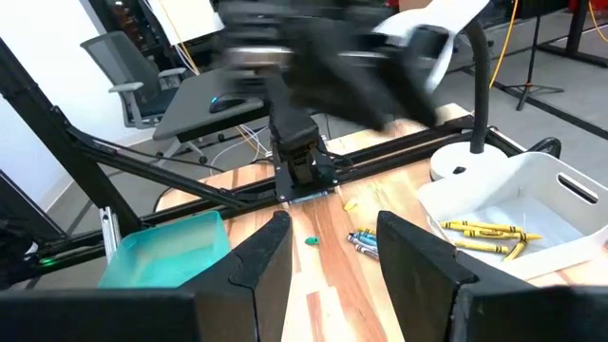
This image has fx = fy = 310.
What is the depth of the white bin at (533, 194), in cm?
41.5
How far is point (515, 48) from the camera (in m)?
2.912
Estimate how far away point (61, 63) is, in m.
2.663
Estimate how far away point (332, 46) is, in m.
0.184
